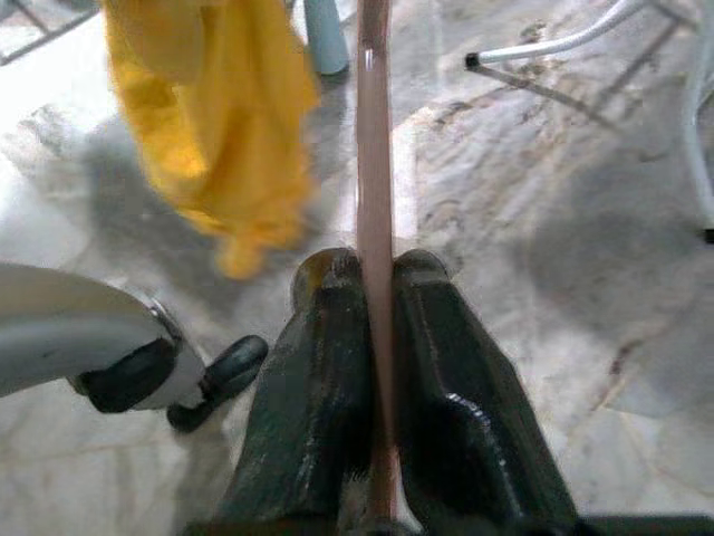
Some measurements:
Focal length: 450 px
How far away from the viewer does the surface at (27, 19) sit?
108.5 centimetres
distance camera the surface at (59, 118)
98.7 centimetres
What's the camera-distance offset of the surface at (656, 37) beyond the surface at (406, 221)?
13.3 centimetres
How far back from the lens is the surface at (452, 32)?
102.5 centimetres
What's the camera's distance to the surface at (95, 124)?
97.6 centimetres
